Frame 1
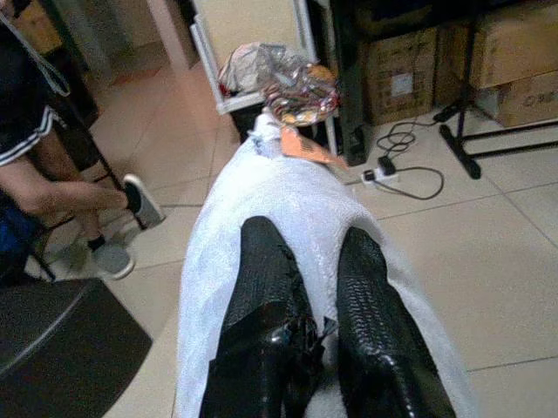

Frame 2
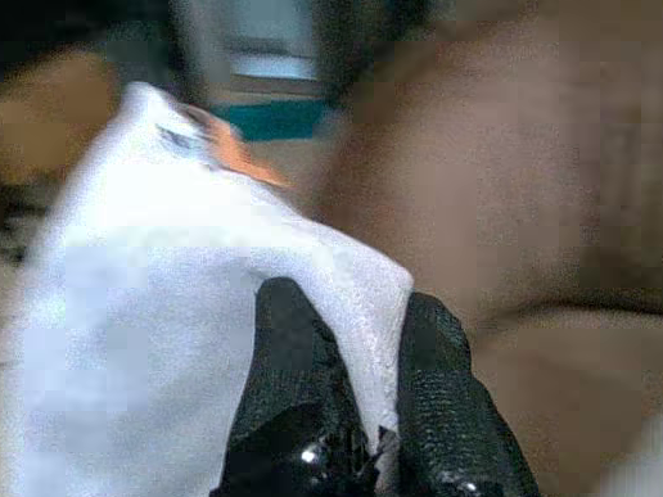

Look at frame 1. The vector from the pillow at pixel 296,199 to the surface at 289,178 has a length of 1.1 in.
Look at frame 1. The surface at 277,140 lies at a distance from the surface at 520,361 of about 36.0 in.
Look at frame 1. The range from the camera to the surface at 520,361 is 31.6 in.
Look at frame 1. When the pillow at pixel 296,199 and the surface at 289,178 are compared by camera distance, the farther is the surface at 289,178.
